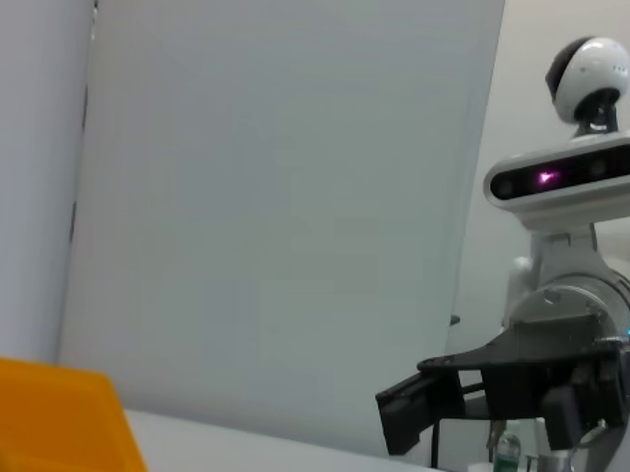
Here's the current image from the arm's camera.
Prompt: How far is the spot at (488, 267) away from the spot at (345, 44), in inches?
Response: 75.3 in.

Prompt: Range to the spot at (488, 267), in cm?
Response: 261.6 cm.

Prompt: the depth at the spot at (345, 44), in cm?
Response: 79.4 cm.

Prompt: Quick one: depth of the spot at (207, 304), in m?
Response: 0.841 m.

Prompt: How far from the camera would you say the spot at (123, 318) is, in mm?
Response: 858 mm.

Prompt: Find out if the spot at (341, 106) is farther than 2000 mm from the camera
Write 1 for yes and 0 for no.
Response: 0

